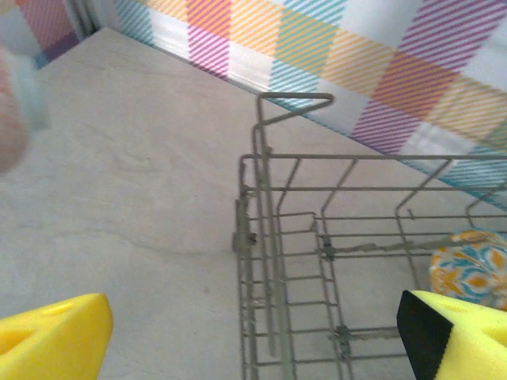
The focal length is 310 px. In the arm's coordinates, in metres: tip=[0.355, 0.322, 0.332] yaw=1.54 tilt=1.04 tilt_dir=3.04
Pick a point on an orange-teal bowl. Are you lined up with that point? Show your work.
Orange-teal bowl: at (468, 269)
Spot straight below the gripper: (222, 371)
Offset right in the image ≈ 0.303 m
Offset up in the image ≈ 0.107 m
Image right, in the arm's axes = (cos(yaw), sin(yaw)) = (cos(1.54), sin(1.54)) = (0.031, 1.000)
Image up, in the arm's axes = (-sin(yaw), cos(yaw)) = (-1.000, 0.031)
Move = offset right × image right + offset up × image up = 0.303 × (0.031, 1.000) + 0.107 × (-1.000, 0.031) = (-0.098, 0.306) m
Goal = tip + move = (0.355, 0.322) + (-0.098, 0.306) = (0.257, 0.628) m
Distance to move = √((-0.098)² + 0.306²) = 0.321 m
Lined up (within 0.02 m)? 0.321 ≥ 0.02, so no
